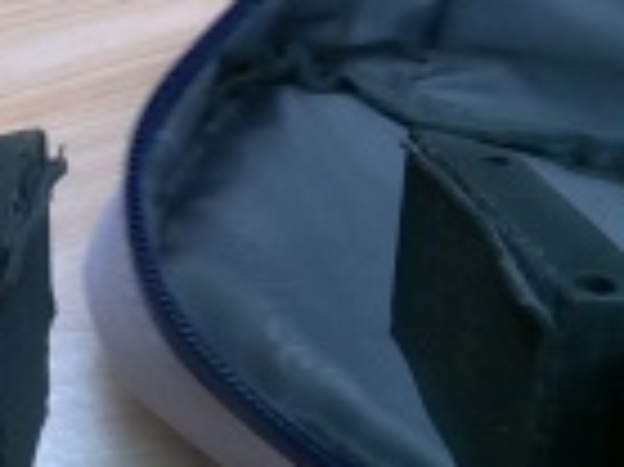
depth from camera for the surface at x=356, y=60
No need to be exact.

Roughly 21cm.

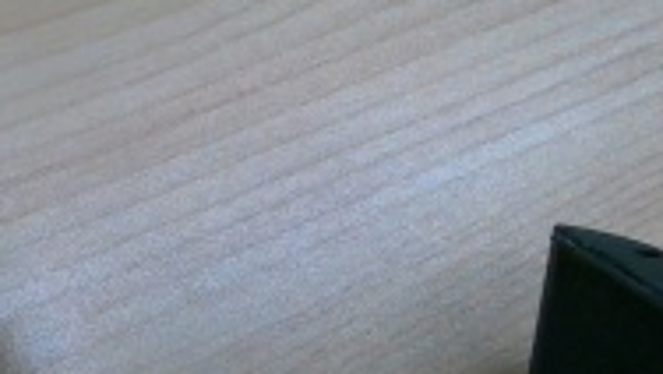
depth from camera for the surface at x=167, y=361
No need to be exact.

Roughly 10cm.

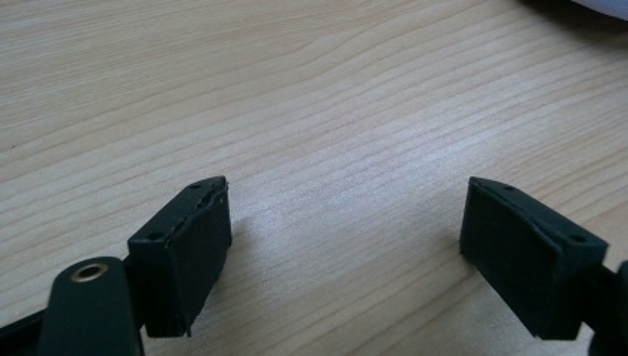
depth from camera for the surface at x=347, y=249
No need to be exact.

Roughly 10cm.

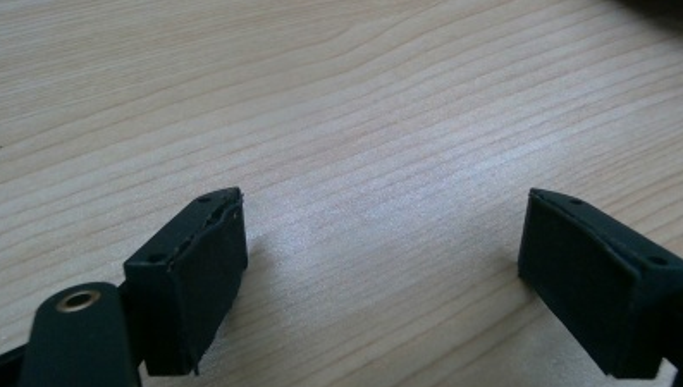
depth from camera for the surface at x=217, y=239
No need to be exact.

Roughly 8cm.

